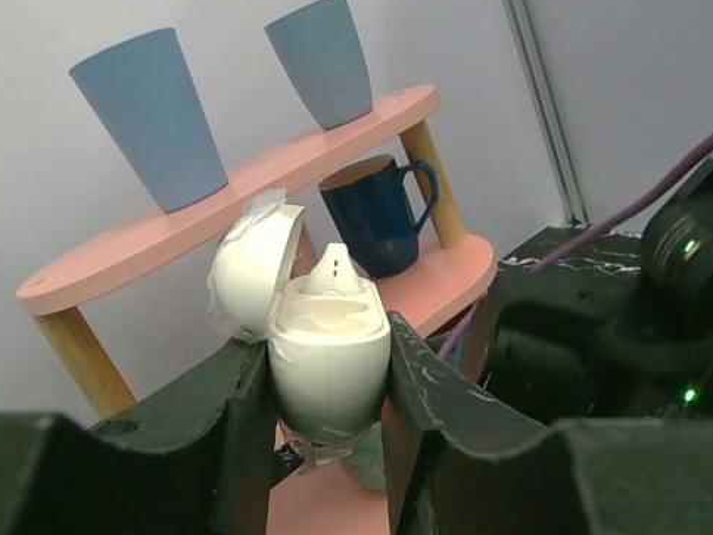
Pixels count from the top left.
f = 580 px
How far back from the lens is the spot at pixel 323,378? Answer: Along the camera's viewing axis, the spot at pixel 323,378 is 10.6 cm out.
Taking the spot at pixel 148,294 as the reference, how far behind it is the spot at pixel 620,227 in depth? Answer: How much farther the spot at pixel 620,227 is than the spot at pixel 148,294 from the camera: 21.6 cm.
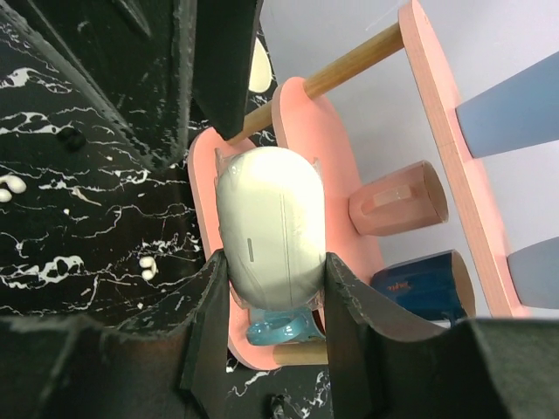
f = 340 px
How far back from the lens is the spot at pixel 396,49? Answer: Along the camera's viewing axis, the spot at pixel 396,49 is 39.5 cm out.
Taking the spot at pixel 260,195 as the reference, how far behind it is the spot at pixel 202,92 in depth? Answer: How much farther the spot at pixel 202,92 is than the spot at pixel 260,195 from the camera: 6.7 cm.
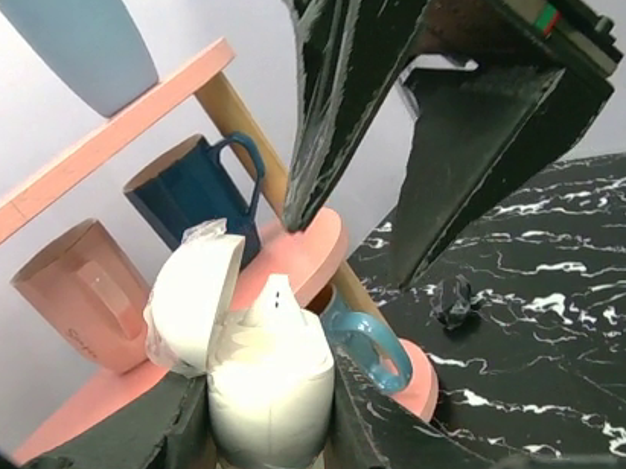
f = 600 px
How far back from the lens is the spot at pixel 529,381? Answer: Along the camera's viewing axis, the spot at pixel 529,381 is 50.6 cm out.
Taking the spot at pixel 215,314 as the reference, how far behind it is the spot at pixel 305,283 in depth? Answer: How much farther the spot at pixel 305,283 is than the spot at pixel 215,314 from the camera: 32.6 cm.
